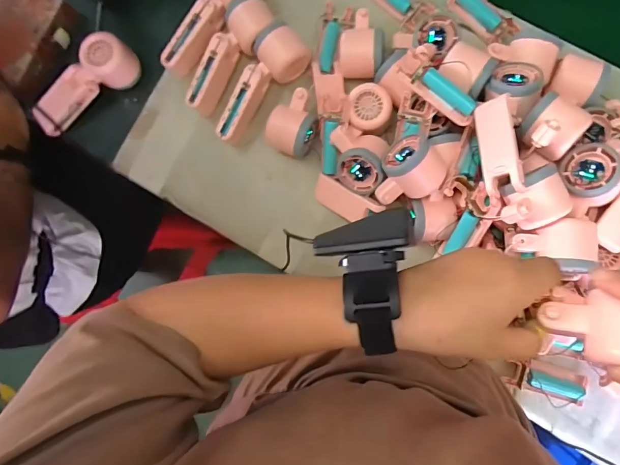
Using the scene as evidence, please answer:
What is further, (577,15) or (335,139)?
(577,15)

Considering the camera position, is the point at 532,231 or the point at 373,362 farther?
the point at 532,231

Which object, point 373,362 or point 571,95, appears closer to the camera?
point 373,362

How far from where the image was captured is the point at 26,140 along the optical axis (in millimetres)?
616

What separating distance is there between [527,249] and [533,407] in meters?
0.232

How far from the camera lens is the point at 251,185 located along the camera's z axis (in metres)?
0.571

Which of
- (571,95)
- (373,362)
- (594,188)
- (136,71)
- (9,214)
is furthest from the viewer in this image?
(136,71)

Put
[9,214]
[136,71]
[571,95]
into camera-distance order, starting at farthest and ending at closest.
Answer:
[136,71], [9,214], [571,95]

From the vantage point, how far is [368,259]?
274mm

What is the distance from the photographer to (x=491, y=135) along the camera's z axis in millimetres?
413

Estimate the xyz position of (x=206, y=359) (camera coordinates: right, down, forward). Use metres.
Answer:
(-0.066, 0.082, 0.267)

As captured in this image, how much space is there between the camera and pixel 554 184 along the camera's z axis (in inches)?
15.62

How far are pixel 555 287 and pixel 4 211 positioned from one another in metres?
0.584

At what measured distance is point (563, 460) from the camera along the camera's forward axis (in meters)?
0.550

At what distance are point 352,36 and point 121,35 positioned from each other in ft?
1.064

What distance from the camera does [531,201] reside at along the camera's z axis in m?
0.396

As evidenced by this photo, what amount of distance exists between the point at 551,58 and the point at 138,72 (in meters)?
0.536

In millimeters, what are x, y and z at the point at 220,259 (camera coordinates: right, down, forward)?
(-252, 76, 1187)

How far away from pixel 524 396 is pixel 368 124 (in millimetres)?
403

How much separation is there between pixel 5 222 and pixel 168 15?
356 mm

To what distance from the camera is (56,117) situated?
54.4 cm

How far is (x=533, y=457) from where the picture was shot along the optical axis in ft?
0.814

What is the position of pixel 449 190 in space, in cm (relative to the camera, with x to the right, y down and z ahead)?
(16.1, -4.8, 45.0)
